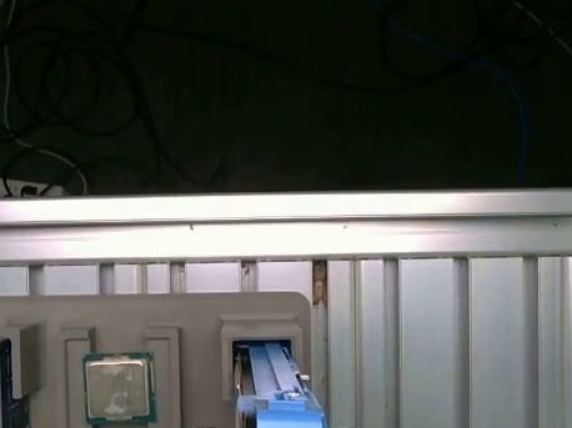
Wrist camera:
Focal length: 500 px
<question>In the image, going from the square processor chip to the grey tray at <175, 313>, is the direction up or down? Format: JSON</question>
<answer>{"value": "up"}</answer>
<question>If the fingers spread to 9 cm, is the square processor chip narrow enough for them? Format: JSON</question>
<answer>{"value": true}</answer>
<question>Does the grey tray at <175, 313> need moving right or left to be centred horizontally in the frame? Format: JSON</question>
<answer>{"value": "right"}</answer>
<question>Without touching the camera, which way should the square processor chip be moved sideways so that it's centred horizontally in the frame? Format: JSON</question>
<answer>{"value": "right"}</answer>
